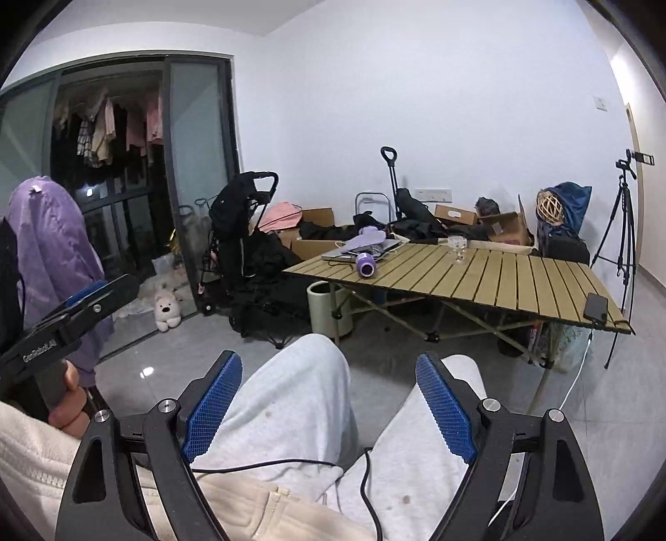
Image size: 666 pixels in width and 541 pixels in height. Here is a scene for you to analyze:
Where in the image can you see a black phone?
[596,307]

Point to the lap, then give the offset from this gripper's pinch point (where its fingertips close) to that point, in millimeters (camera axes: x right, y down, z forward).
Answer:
(294, 468), offset (-40, 174, 104)

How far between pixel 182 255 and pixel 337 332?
1.364 metres

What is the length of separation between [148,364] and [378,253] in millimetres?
1427

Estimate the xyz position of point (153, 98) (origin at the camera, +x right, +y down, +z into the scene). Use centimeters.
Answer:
(-181.2, -190.3, 165.2)

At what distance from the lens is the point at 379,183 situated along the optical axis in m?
1.706

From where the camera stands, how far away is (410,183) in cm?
156.8

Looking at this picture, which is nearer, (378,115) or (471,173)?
(471,173)

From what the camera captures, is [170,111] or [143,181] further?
[143,181]

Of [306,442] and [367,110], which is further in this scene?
[367,110]

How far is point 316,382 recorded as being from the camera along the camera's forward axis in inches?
14.98

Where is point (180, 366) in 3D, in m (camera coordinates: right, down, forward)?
(-0.825, 0.467, 1.198)

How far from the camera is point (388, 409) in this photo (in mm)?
845

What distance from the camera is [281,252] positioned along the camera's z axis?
1.387 m

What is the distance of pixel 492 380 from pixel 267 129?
249.9cm

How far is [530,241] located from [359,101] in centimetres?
147.8

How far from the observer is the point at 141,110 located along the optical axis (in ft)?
6.242

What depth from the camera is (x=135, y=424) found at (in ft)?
0.207

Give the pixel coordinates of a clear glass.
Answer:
(457, 248)

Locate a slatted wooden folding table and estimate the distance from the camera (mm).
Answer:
(491,275), 679 mm

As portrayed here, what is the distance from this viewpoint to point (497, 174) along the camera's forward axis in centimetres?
118.2
